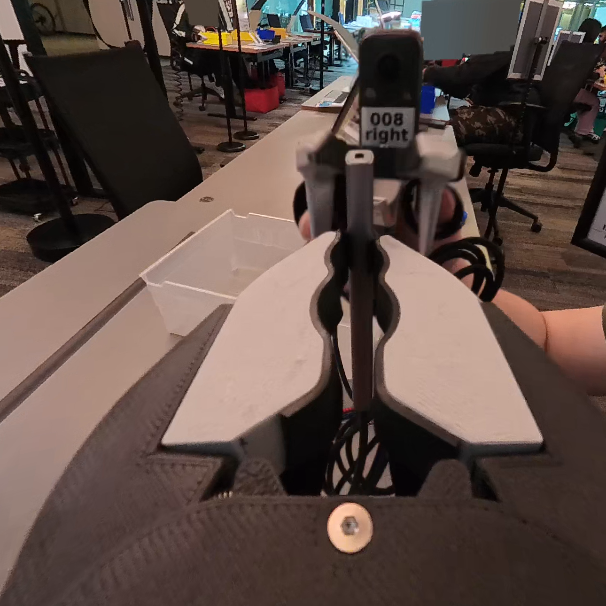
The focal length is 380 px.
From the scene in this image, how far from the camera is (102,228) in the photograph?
83.24 inches

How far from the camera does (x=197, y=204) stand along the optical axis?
97.0 centimetres

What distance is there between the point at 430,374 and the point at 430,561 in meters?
0.033

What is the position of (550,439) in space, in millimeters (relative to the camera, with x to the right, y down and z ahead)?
(42, 23, 61)

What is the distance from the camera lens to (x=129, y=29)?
3985 mm

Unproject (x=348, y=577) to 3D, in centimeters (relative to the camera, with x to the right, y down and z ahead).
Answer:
(0.6, 3.2, 4.9)

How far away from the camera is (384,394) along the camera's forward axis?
7.2cm

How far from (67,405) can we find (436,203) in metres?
0.473

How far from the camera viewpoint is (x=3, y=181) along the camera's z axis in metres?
2.813

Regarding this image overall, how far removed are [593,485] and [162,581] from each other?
0.061 metres

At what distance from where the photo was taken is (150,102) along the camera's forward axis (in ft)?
3.722

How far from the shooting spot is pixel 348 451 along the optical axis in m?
0.348

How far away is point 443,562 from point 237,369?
0.049 m

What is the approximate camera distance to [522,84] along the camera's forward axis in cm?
173.0

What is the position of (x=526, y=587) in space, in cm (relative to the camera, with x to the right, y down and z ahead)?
(2.7, 3.3, 4.5)

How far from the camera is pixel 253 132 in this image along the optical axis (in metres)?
3.747
